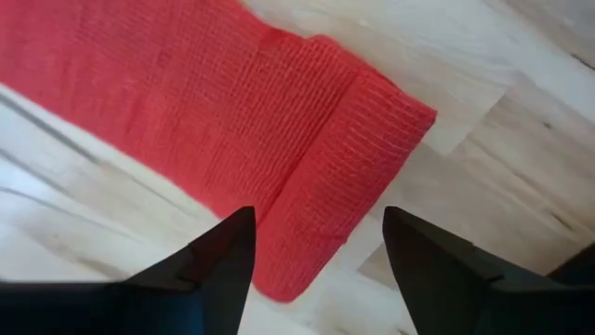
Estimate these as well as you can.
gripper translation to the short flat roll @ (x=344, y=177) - Right 8 millimetres, up 12 millimetres and forward 8 millimetres
